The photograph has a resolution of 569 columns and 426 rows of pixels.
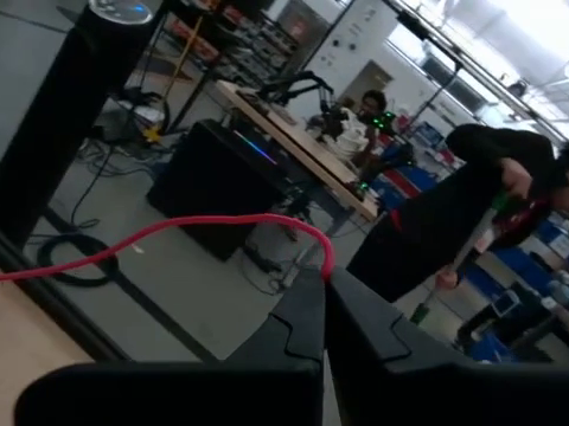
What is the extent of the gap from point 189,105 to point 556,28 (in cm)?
379.8

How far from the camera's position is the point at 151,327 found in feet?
5.037

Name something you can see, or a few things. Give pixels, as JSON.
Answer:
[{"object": "cord", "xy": [324, 244]}]

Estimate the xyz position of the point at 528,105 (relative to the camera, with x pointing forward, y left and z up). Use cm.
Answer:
(425.3, -271.8, 119.7)

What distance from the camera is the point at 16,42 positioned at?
2.749m

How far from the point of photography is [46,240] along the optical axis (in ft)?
4.993

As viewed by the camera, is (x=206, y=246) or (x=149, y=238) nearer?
(x=149, y=238)

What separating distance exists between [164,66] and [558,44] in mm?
3948

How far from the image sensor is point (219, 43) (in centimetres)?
255.6

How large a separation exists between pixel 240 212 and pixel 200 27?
1258mm

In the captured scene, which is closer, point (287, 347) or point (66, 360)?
point (287, 347)

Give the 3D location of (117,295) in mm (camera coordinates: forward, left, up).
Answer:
(1550, 673, -333)

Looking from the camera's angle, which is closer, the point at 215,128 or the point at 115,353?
the point at 115,353

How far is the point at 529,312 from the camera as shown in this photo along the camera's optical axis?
3.198m

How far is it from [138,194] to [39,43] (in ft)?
5.899

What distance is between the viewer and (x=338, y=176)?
2349 mm

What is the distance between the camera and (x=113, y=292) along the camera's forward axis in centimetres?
154.2

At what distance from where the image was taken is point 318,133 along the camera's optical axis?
303.0 cm
